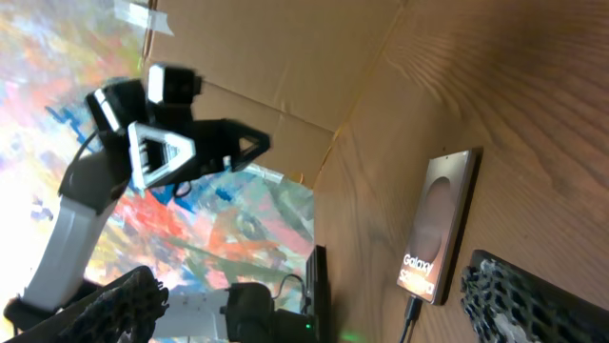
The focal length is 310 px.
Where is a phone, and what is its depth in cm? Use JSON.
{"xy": [436, 228], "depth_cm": 32.8}
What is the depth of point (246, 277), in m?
1.267
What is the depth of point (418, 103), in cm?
50.0
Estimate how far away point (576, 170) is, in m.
0.217
